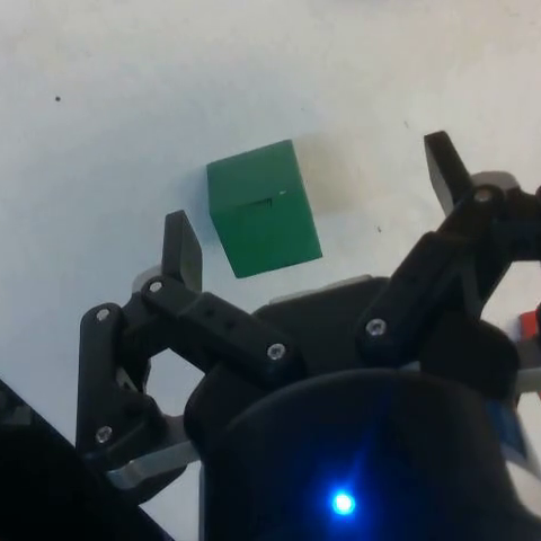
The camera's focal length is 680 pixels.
Test: the green block at [263, 209] width greater than 3 centimetres?
Yes

